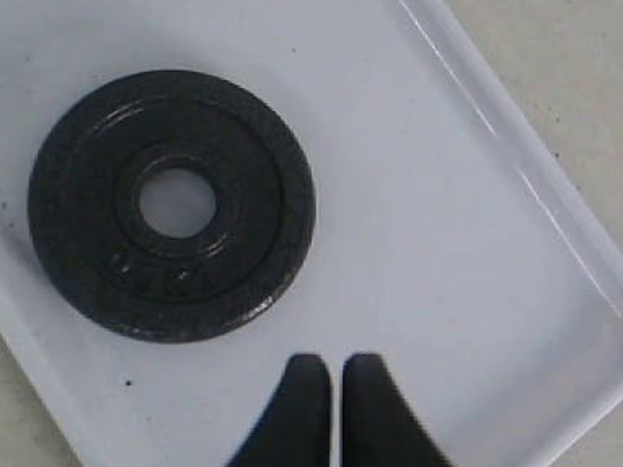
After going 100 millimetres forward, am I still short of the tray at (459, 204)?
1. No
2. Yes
2

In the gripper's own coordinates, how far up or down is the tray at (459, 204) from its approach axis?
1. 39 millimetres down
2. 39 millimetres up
1

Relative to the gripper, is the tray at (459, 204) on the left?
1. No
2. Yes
1

